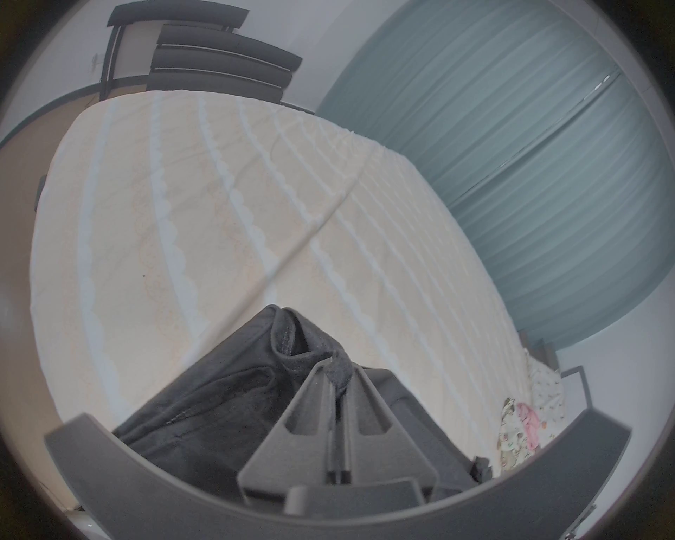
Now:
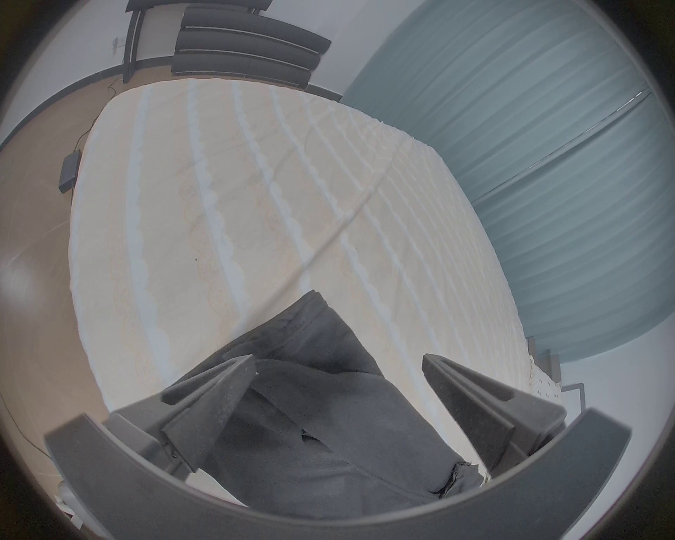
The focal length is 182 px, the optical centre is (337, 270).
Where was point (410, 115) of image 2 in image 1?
[380, 127]
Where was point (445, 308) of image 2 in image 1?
[434, 311]
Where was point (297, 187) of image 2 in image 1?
[261, 194]
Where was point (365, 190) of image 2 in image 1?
[336, 195]
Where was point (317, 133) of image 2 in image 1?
[285, 141]
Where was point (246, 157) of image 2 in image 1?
[206, 165]
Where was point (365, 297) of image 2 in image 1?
[344, 308]
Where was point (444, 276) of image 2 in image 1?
[429, 278]
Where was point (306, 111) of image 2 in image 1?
[273, 121]
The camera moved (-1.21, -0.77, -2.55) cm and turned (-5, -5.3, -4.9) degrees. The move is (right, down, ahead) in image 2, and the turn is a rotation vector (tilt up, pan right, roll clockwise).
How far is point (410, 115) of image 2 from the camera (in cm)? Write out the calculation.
Match in image 1: (380, 127)
Lens distortion: too large to triangulate
Depth ≈ 119.0 cm
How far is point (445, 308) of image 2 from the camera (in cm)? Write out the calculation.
Match in image 1: (434, 311)
Lens distortion: too large to triangulate
Depth ≈ 31.4 cm
